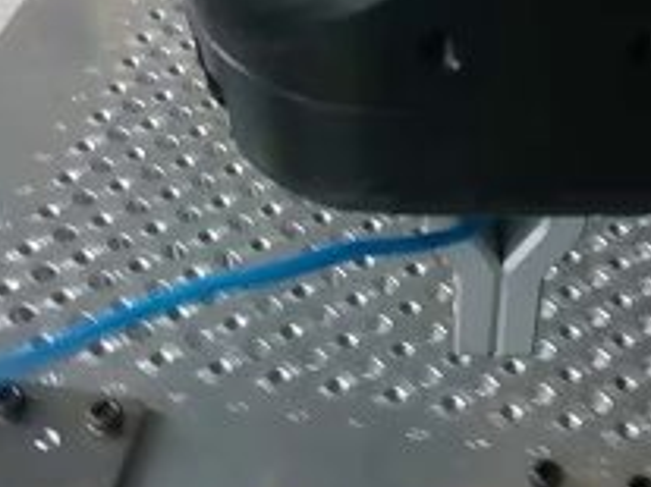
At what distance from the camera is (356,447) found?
0.307m

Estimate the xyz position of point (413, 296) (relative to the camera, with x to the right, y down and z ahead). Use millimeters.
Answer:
(33, 20, 354)

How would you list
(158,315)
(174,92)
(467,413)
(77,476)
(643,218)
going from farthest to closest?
(174,92) → (643,218) → (158,315) → (467,413) → (77,476)

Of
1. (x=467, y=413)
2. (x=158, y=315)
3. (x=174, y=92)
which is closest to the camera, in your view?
(x=467, y=413)

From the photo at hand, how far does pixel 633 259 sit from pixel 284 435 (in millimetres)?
161

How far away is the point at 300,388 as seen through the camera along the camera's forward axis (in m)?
0.323

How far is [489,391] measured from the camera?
327 millimetres

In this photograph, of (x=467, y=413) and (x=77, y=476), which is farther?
(x=467, y=413)

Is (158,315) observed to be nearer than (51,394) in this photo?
No

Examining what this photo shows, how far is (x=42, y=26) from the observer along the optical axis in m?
0.462

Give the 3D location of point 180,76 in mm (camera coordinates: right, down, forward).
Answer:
(-64, -74, 439)

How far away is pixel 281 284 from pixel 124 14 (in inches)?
7.39

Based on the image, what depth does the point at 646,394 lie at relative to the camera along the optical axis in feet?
1.069

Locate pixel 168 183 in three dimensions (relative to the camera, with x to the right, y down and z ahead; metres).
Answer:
(-0.062, -0.024, 0.390)

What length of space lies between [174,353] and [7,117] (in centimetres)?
14.5

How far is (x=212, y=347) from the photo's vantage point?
0.334 m

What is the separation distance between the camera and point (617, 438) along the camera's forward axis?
31.3 cm

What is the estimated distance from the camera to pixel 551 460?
0.305 meters

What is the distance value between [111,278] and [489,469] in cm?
15.2

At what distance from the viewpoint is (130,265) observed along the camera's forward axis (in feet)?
1.178

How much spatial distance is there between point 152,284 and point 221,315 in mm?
29

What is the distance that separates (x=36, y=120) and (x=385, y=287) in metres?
0.165

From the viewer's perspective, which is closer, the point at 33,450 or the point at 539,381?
the point at 33,450
